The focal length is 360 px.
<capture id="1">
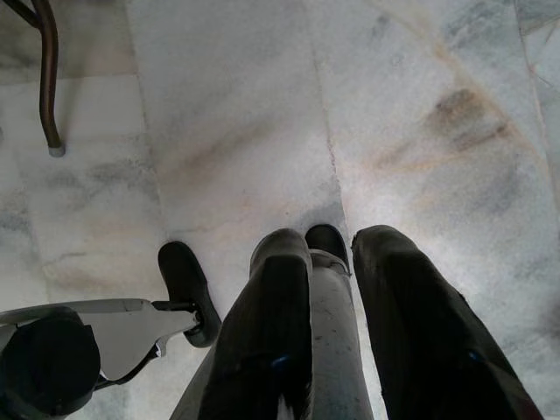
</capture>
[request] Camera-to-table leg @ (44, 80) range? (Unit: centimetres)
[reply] about 56.4 centimetres
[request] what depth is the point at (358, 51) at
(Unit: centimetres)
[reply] about 60.0 centimetres
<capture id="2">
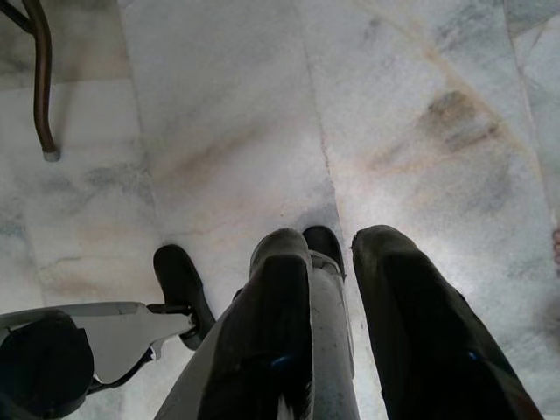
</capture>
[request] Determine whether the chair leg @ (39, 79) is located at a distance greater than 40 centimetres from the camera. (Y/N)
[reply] Y
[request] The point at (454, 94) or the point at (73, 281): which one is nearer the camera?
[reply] the point at (454, 94)
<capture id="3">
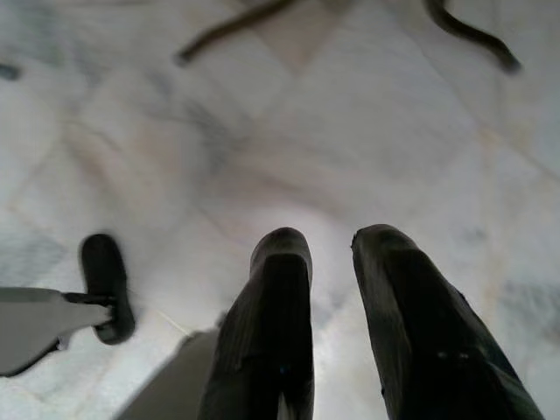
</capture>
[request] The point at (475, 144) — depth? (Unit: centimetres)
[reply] about 68.1 centimetres
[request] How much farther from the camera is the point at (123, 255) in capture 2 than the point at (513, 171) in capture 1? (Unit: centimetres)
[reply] 9.7 centimetres
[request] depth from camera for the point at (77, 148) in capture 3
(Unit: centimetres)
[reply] about 67.6 centimetres
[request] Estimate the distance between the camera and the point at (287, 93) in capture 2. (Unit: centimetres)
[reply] about 62.1 centimetres
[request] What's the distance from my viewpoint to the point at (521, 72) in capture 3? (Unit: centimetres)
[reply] about 71.6 centimetres
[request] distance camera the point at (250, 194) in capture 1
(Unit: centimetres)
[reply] about 63.3 centimetres
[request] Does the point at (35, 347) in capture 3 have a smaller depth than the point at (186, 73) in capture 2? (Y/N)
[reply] Y
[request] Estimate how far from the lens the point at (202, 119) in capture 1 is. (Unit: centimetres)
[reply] about 64.4 centimetres
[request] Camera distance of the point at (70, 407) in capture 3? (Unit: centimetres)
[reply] about 65.3 centimetres
